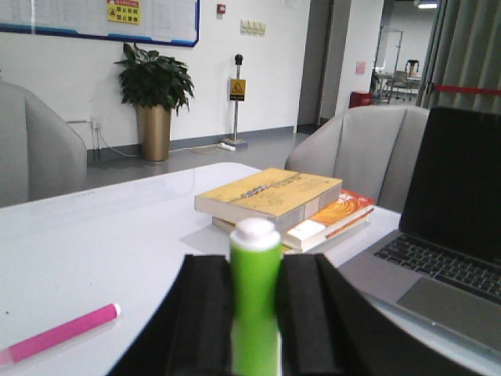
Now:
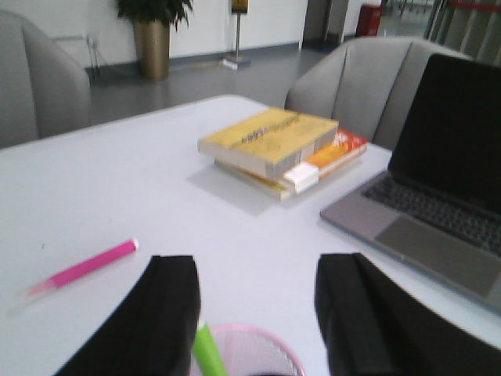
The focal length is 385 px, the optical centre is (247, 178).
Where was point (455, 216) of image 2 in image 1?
[482, 278]
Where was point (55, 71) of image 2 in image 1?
[53, 141]
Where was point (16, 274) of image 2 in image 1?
out of view
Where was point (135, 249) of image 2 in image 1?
[115, 317]
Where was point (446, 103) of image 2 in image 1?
[456, 156]
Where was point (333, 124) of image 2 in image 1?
[337, 180]
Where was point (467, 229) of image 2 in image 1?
[499, 291]
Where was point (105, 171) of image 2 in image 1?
[91, 232]
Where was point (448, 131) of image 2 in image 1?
[462, 185]
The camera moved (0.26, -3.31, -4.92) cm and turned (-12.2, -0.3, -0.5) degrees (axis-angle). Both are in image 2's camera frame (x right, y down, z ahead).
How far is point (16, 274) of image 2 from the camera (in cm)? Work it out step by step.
In image 1: out of view, so can't triangulate
Estimated depth ≈ 41.5 cm
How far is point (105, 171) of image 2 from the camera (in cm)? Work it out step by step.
In image 1: (91, 232)
Lens distortion: small
Without the rotation = (91, 232) rotated by (12.2, 0.3, 0.5) degrees = (94, 148)
Shift in y = 148 - 171 = -23 px
Pixels from centre = 148 - 178 = -30 px
Depth = (focal length × move down - pixels from centre × move ahead) / shift = (385 × (-3.31) - (-30) × (-4.92)) / (-23) = (-1274.35 - 147.6) / (-23) = -1421.95 / (-23) = 61.8 cm
